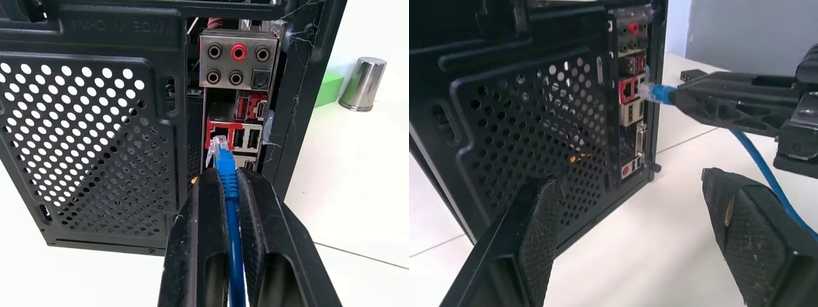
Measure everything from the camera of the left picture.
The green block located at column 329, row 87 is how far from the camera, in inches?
It's about 17.9 inches away.
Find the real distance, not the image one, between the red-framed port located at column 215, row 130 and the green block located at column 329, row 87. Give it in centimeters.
I get 40.0 centimeters.
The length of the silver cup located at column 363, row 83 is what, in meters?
0.093 meters, roughly.
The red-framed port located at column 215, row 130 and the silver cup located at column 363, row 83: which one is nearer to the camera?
Closer: the red-framed port
